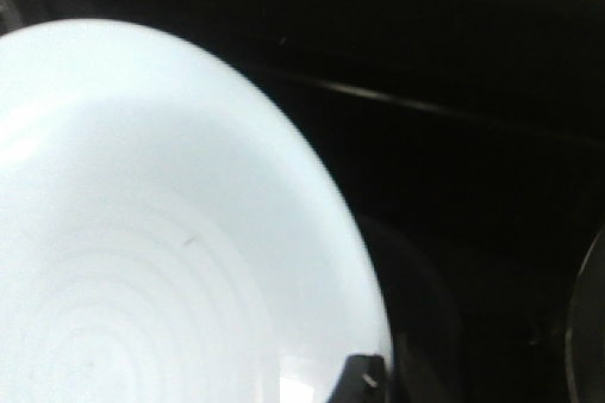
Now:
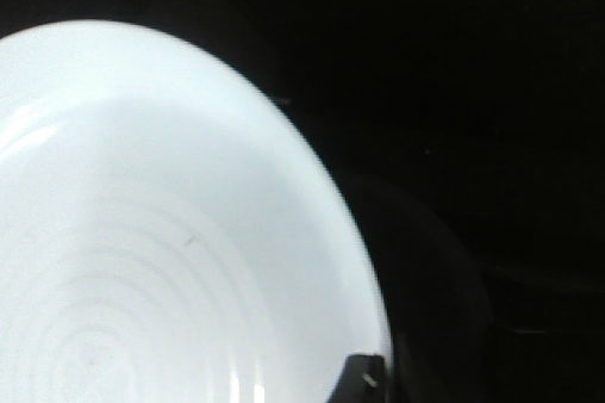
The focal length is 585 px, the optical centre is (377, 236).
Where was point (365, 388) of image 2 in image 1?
on the gripper
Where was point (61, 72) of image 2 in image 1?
out of view
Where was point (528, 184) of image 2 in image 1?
out of view
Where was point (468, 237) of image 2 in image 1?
out of view
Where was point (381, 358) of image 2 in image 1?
on the gripper
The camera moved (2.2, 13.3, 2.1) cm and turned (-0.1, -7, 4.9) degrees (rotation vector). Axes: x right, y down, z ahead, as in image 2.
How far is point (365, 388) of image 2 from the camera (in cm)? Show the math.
Same point in image 1: it moves with the camera, so can't triangulate
Estimated depth: about 9.6 cm
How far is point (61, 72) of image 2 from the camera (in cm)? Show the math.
Same point in image 1: out of view, so can't triangulate
Estimated depth: about 14.1 cm
